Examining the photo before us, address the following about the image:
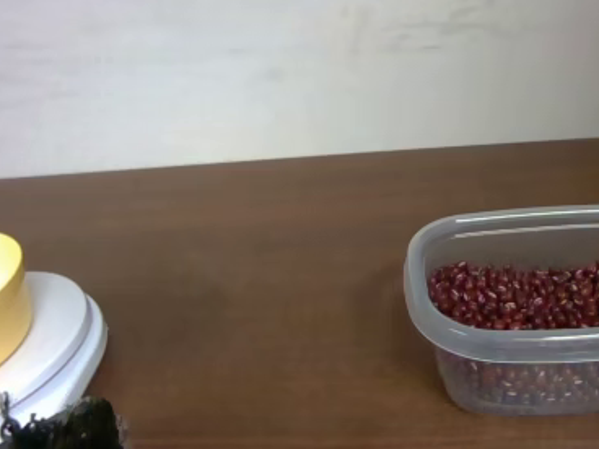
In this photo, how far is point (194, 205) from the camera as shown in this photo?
0.552 m

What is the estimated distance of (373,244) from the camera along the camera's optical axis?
44.2cm

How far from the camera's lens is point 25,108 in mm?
630

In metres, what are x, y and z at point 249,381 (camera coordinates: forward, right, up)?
(0.330, -0.029, -0.097)

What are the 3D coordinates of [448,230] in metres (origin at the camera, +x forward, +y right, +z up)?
(0.313, 0.091, -0.003)

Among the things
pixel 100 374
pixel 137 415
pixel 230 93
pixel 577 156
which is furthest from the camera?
pixel 230 93

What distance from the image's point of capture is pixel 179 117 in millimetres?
617

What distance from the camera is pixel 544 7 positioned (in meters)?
0.514

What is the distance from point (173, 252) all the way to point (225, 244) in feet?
0.147

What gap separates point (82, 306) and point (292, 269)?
150 millimetres

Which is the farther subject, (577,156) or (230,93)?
(230,93)

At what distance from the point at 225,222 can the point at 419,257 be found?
0.260m

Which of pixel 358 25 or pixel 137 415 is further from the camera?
pixel 358 25

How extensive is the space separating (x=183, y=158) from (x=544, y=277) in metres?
0.453

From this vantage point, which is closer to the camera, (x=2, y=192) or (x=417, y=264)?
(x=417, y=264)

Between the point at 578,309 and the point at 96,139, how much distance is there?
547 mm

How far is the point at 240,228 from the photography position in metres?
0.499

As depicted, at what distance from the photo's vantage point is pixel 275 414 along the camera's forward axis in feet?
0.995

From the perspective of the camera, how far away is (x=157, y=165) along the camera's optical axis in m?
0.649

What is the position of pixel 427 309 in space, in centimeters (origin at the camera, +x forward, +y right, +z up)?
(25.2, 6.3, -4.2)

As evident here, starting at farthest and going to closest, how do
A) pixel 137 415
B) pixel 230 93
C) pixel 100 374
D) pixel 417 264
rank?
pixel 230 93 → pixel 100 374 → pixel 137 415 → pixel 417 264

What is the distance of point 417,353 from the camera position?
1.071ft

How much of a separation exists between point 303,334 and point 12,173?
48.0 cm
